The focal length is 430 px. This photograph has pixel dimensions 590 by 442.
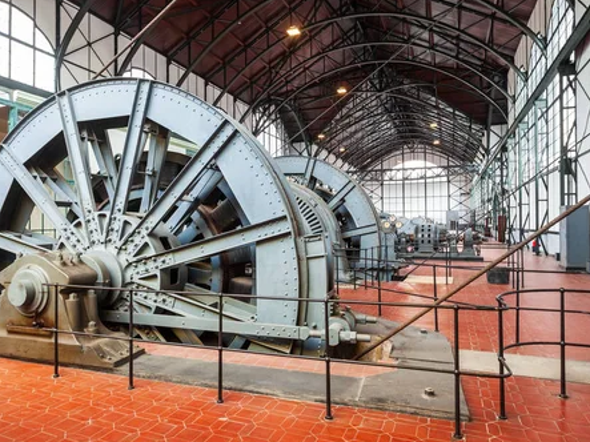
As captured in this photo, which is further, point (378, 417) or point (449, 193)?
point (449, 193)

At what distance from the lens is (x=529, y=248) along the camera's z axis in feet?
70.3

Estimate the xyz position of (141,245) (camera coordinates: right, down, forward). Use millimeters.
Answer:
(-1873, 300, 5165)

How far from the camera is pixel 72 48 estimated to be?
41.9 ft

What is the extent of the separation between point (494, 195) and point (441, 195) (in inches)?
764

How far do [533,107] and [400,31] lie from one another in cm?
903

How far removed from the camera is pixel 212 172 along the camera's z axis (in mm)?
5489

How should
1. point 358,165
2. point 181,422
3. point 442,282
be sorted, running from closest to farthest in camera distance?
point 181,422 < point 442,282 < point 358,165

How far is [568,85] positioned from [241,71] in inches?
482

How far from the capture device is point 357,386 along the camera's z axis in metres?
3.69

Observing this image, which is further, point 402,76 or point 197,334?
point 402,76

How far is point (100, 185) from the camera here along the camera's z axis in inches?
302

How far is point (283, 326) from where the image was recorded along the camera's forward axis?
15.5 feet

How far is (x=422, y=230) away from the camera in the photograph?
18848mm

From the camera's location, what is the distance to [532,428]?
3.12 metres

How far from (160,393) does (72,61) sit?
12466mm

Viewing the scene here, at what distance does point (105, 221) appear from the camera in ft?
17.9

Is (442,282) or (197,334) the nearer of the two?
(197,334)

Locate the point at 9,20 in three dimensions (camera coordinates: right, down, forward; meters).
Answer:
(-7.31, -5.15, 10.57)

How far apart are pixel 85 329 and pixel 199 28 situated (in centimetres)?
1519

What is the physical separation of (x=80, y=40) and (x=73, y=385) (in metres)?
12.6

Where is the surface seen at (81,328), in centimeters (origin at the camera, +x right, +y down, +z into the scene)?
(-224, 112, 439)

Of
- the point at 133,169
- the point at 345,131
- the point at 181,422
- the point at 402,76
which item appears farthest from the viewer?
the point at 345,131
